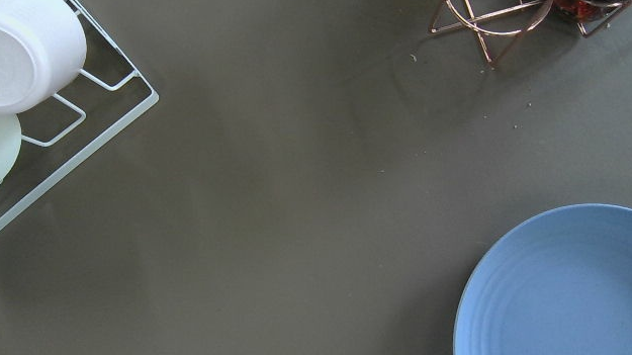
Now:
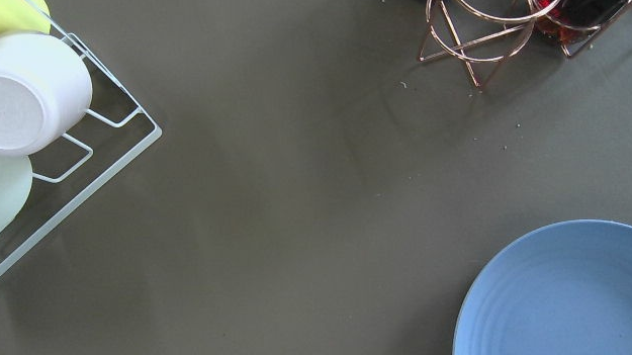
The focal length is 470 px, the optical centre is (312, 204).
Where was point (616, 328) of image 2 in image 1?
[618, 315]
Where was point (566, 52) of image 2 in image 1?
[583, 30]
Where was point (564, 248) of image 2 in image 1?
[571, 232]
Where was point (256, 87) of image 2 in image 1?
[259, 54]
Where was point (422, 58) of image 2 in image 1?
[434, 30]
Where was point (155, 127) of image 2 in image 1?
[151, 92]
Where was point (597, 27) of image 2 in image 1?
[617, 4]
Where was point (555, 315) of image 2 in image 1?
[558, 299]
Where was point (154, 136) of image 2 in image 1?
[150, 101]
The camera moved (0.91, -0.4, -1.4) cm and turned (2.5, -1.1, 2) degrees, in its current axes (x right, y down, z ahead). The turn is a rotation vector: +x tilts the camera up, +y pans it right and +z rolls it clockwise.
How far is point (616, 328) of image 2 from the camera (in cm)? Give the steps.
Match in image 1: (618, 315)
Lens distortion: small
Without the rotation = (618, 315) rotated by (-2.5, 1.1, -2) degrees = (639, 327)
Shift in x = 639 - 616 = 23 px
Pixels from centre = 639 - 312 = 327 px
Depth = (focal length * move right - pixels from centre * move ahead) / shift = (470 * 0.91 - 327 * (-1.4)) / 23 = (427.7 - (-457.8)) / 23 = 885.5 / 23 = 38.5 cm
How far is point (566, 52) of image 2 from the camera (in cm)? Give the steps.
Match in image 1: (583, 30)
Lens distortion: small
Without the rotation = (583, 30) rotated by (-2.5, 1.1, -2) degrees = (585, 42)
Shift in x = 585 - 566 = 19 px
Pixels from centre = 585 - 312 = 273 px
Depth = (focal length * move right - pixels from centre * move ahead) / shift = (470 * 0.91 - 273 * (-1.4)) / 19 = (427.7 - (-382.2)) / 19 = 809.9 / 19 = 42.6 cm
